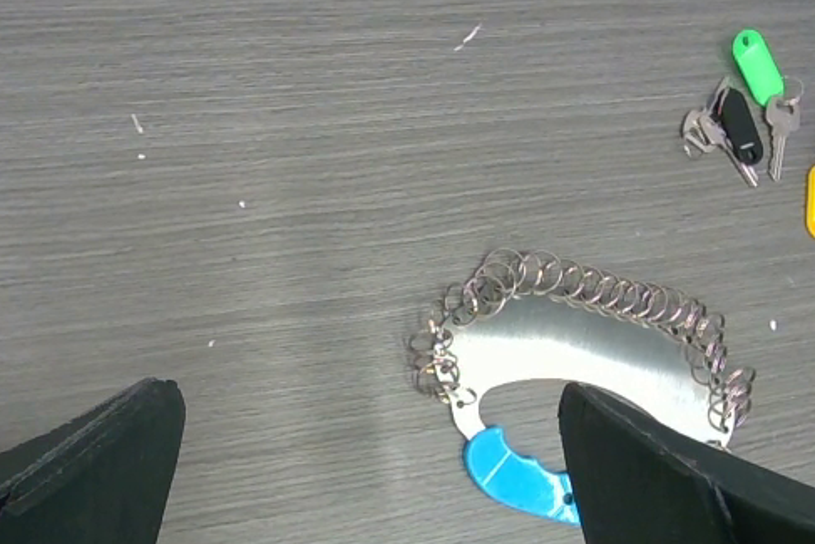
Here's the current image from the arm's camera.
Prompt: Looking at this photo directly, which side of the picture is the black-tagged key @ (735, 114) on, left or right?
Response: right

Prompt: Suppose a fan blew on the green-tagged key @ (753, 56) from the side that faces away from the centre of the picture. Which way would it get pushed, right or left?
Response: left

